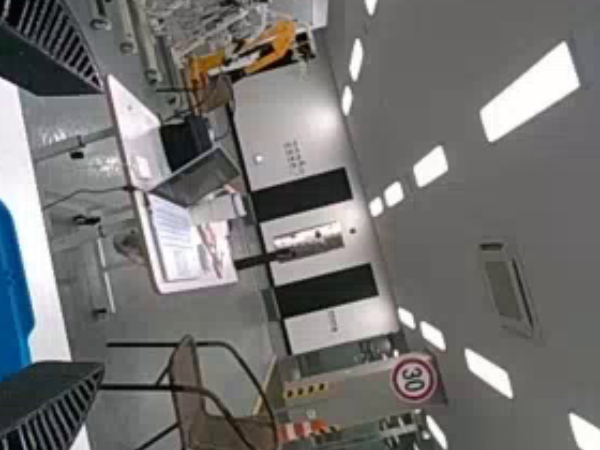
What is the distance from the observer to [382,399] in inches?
302.35

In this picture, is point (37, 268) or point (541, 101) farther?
point (541, 101)

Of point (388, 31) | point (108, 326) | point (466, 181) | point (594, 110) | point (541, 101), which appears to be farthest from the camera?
point (388, 31)

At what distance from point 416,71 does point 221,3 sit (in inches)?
85.02

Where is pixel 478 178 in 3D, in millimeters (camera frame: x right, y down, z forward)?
(1592, -413, 4251)

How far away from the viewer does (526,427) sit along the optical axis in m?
4.65

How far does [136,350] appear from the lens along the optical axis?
8.333 ft

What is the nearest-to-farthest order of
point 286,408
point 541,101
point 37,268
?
point 37,268 → point 541,101 → point 286,408

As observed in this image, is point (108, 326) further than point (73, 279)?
Yes

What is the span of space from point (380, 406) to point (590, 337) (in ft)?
16.61

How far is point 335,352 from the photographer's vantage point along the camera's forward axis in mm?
8787

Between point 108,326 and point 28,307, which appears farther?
point 108,326

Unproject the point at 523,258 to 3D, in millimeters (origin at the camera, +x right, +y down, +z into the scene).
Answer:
(1768, 264, 3780)

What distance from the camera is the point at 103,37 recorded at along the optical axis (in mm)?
3307

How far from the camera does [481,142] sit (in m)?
4.02

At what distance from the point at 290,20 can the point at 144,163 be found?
5.55 meters

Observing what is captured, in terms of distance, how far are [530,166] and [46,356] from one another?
3.44 m

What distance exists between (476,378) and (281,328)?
378.0 cm

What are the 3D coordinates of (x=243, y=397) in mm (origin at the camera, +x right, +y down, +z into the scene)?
(-660, 1982, 5305)

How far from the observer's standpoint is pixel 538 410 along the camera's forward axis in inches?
167.64

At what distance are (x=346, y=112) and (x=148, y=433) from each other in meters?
6.53

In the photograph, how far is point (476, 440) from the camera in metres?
6.45

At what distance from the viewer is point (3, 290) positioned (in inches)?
15.21
